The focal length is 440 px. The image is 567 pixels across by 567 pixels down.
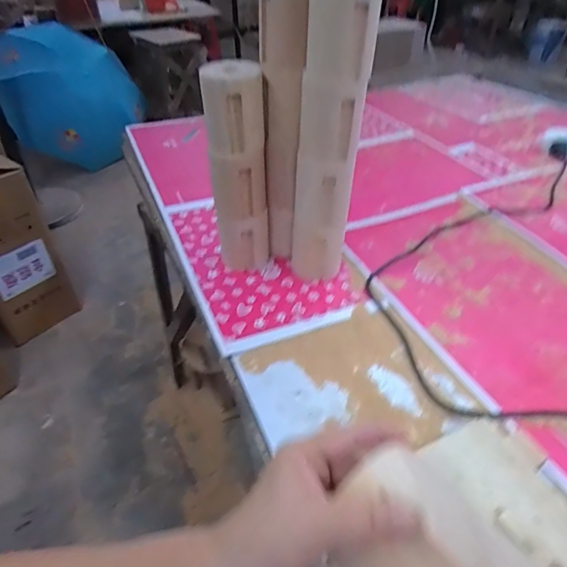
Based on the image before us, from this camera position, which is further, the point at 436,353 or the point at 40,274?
the point at 40,274

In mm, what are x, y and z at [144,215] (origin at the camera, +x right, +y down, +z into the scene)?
(-333, -162, 1042)

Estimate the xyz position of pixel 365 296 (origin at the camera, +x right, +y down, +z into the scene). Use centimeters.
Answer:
(12.5, 2.0, 66.4)

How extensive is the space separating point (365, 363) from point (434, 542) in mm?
353

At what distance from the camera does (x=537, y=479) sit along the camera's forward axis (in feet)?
1.374

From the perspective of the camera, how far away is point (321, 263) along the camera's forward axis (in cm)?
68.7

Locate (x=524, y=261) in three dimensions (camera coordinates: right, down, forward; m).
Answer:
(0.403, -0.037, 0.727)

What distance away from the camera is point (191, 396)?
1.305m

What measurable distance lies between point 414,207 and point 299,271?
0.303 metres

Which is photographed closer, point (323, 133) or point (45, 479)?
point (323, 133)

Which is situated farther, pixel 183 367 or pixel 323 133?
pixel 183 367

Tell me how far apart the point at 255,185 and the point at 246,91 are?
0.425ft

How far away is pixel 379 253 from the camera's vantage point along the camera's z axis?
75.6 cm

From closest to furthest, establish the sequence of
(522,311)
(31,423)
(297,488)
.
(297,488) < (522,311) < (31,423)

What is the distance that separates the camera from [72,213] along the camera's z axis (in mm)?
2104

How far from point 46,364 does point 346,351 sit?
4.188 feet

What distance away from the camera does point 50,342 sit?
61.26 inches

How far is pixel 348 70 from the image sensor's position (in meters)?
0.512

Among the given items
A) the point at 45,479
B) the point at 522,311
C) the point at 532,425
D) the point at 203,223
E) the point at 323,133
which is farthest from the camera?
the point at 45,479

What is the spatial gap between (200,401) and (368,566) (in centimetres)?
113.5

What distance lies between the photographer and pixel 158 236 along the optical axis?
928 mm

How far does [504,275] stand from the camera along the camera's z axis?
0.703 meters

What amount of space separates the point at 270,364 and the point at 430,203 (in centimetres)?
50.2
